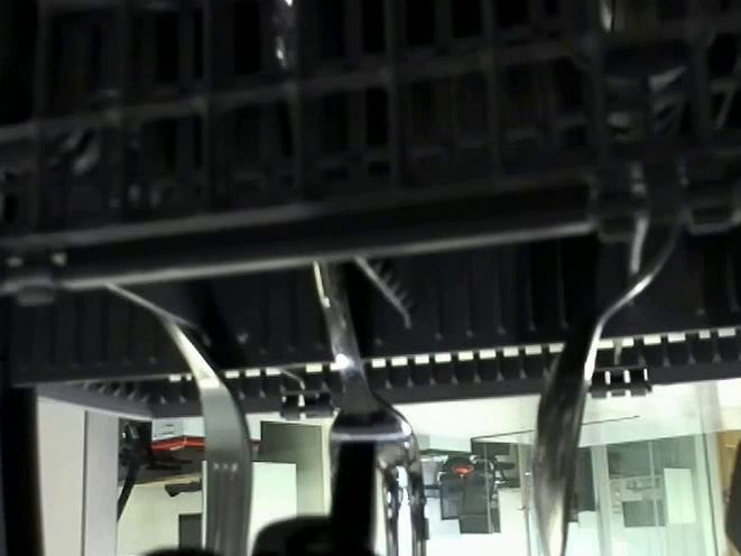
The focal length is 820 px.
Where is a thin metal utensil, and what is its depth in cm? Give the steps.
Location: (372, 425)
Edge pixels: (331, 442), (398, 413)
Size in the image = sqrt((398 - 331)^2 + (442 - 413)^2) = 73 px
Real size ≈ 1.8 cm
Depth = focal length * real size / size in the image = 820 * 1.8 / 73 = 20.2 cm
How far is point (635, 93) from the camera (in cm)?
11.6
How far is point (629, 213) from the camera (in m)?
0.110
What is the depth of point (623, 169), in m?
0.111
